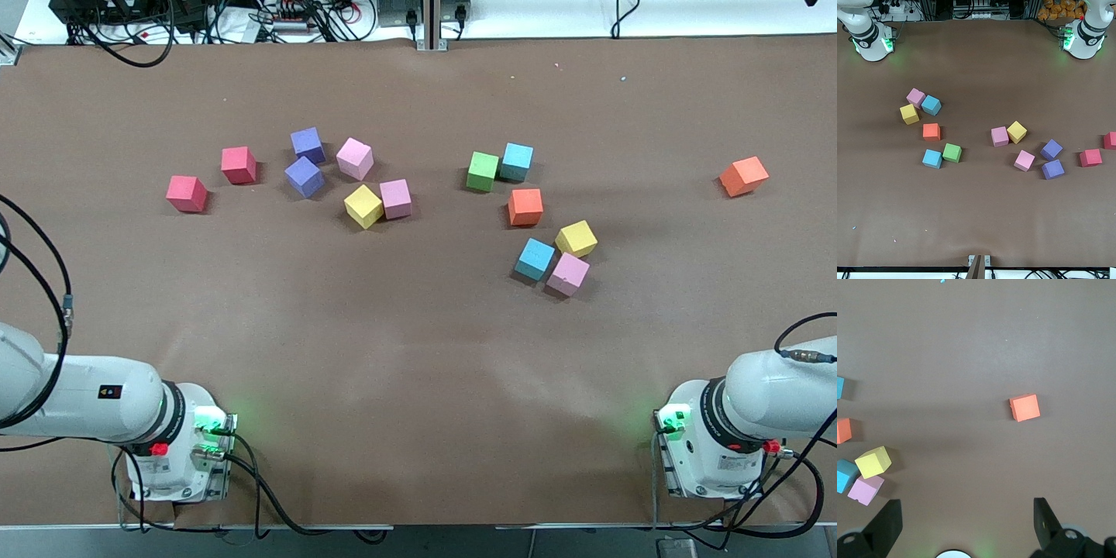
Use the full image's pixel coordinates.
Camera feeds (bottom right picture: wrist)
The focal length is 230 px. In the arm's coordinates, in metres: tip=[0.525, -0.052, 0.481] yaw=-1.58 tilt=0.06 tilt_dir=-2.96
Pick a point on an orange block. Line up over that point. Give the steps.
Orange block: at (1024, 407)
Spot straight below the gripper: (975, 410)
Offset right in the picture ≈ 0.128 m
Offset up in the picture ≈ 0.014 m
Picture right, in the arm's axes = (cos(yaw), sin(yaw)) = (cos(-1.58), sin(-1.58)) = (-0.009, -1.000)
Picture up, in the arm's axes = (-sin(yaw), cos(yaw)) = (1.000, -0.009)
Move = offset right × picture right + offset up × picture up = 0.128 × (-0.009, -1.000) + 0.014 × (1.000, -0.009) = (0.013, -0.128) m
Goal = tip + move = (0.525, -0.052) + (0.013, -0.128) = (0.538, -0.180) m
Length of the move = √(0.013² + (-0.128)²) = 0.129 m
Lined up already (within 0.02 m)? 0.129 ≥ 0.02, so no
